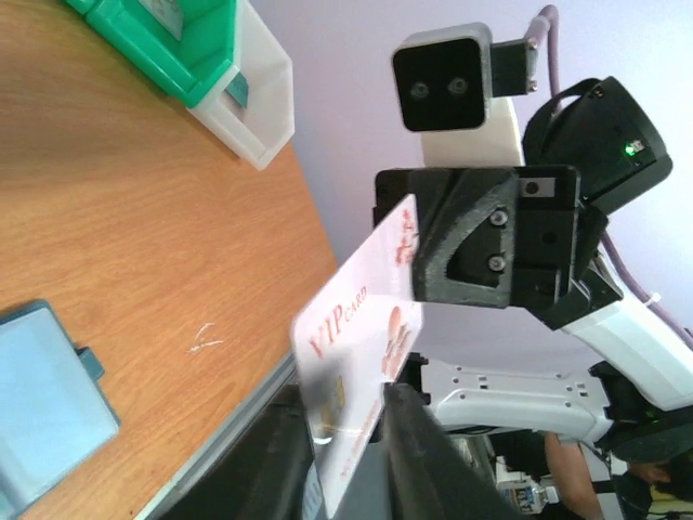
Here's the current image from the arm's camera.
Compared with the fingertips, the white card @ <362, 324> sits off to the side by 0.4cm to the right.
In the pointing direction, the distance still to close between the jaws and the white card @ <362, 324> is 2.2cm.
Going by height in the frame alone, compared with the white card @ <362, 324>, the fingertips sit lower.
